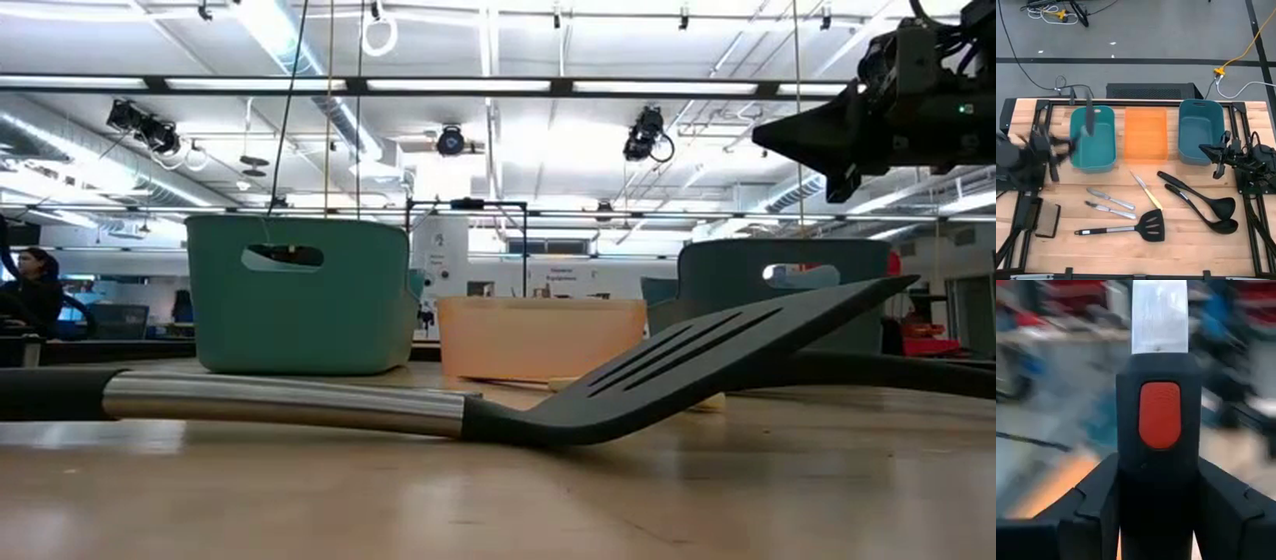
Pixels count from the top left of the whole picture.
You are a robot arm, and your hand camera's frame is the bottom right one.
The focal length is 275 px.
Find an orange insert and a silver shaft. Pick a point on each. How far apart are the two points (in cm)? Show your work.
Orange insert: pixel (1158, 413), depth ≈ 8.4 cm
Silver shaft: pixel (1158, 308), depth ≈ 10.6 cm
Offset across the image ≈ 4.1 cm
Depth offset = 10.6 − 8.4 = 2.2 cm
Straight-line distance = √(offset across the image² + depth offset²) = √(4.1² + 2.2²) = 4.7 cm
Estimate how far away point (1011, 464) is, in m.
2.197
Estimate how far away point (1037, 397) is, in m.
3.221
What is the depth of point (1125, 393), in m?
0.086
